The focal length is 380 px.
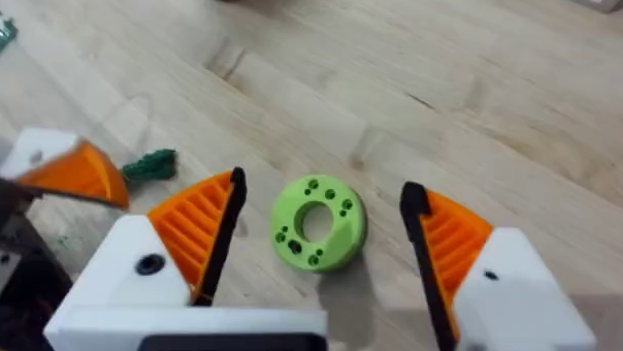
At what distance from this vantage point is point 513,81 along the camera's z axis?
1.093ft

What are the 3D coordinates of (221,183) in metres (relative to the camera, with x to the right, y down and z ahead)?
(-0.045, 0.004, 0.188)

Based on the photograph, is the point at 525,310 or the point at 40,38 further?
the point at 40,38

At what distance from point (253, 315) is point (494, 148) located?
28.0 centimetres

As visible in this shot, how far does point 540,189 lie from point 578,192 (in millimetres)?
26

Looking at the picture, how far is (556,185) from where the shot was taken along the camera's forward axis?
0.987ft

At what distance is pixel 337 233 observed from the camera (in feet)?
1.080

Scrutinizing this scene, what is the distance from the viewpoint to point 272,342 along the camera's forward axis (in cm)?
10.7

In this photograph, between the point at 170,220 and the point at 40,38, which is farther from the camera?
the point at 40,38

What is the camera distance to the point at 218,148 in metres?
0.420

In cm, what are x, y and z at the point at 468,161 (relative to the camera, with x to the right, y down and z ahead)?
(13.8, -1.2, 32.8)

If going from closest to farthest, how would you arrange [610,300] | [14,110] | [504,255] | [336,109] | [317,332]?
[317,332], [504,255], [610,300], [336,109], [14,110]

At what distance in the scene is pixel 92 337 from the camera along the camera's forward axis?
0.379ft

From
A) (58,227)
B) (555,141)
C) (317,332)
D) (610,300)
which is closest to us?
(317,332)

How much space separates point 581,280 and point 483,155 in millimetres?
118

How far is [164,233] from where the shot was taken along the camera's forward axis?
171mm

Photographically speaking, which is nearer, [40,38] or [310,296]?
[310,296]

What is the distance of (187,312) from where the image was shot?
0.120 metres

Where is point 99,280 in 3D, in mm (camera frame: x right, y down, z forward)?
(-76, 38, 138)

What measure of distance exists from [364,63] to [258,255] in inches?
8.75

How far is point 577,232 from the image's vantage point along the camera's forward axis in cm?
28.8

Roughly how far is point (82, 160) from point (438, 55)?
317mm

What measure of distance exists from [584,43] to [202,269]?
1.183ft
